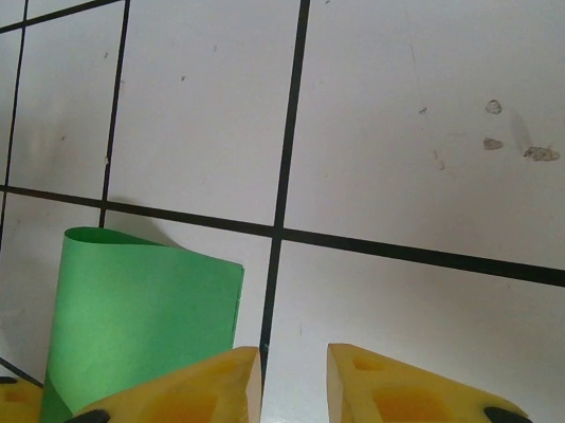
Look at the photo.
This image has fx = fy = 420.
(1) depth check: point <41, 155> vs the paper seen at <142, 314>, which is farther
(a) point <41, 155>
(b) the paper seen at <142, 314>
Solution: a
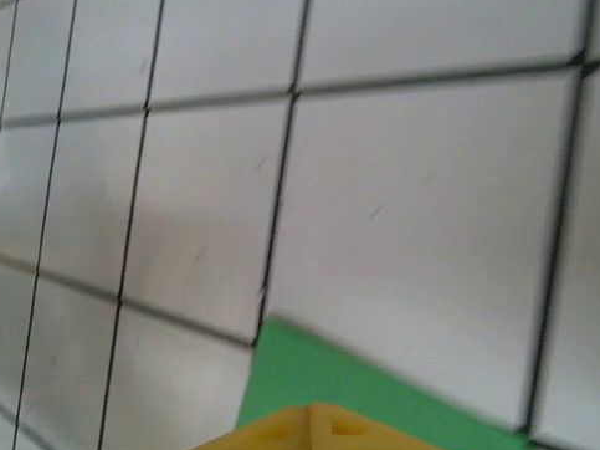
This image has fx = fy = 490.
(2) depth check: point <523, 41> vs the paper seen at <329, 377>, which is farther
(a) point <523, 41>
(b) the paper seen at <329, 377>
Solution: b
